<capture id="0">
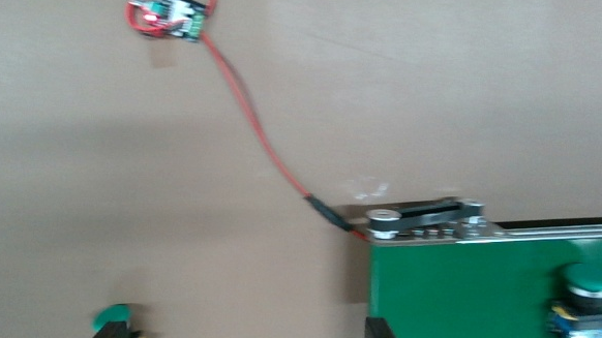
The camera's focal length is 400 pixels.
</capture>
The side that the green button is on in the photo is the right.
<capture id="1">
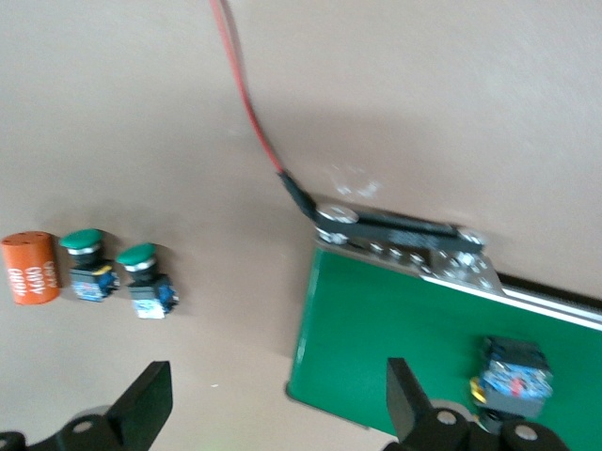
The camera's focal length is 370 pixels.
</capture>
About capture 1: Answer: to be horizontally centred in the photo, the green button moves right.
